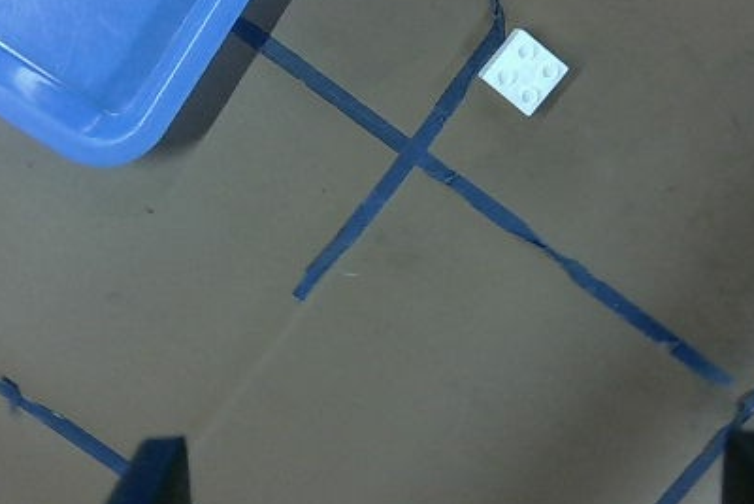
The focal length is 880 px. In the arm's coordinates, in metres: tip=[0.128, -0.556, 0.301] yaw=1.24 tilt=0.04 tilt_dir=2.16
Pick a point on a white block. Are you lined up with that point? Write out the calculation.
White block: at (523, 70)
Where the gripper would land: (397, 199)
Gap right in the picture: about 0.064 m
Gap up in the picture: about 0.067 m
Picture right, in the arm's axes = (cos(yaw), sin(yaw)) = (cos(1.24), sin(1.24)) = (0.325, 0.946)
Picture up, in the arm's axes = (-sin(yaw), cos(yaw)) = (-0.946, 0.325)
Move = gap right * picture right + gap up * picture up = 0.064 * (0.325, 0.946) + 0.067 * (-0.946, 0.325) = (-0.043, 0.082) m
Target = tip + move = (0.128, -0.556) + (-0.043, 0.082) = (0.085, -0.474) m
Length of the move = sqrt((-0.043)^2 + 0.082^2) = 0.093 m
Lined up (within 0.02 m)? 0.093 >= 0.02, so no
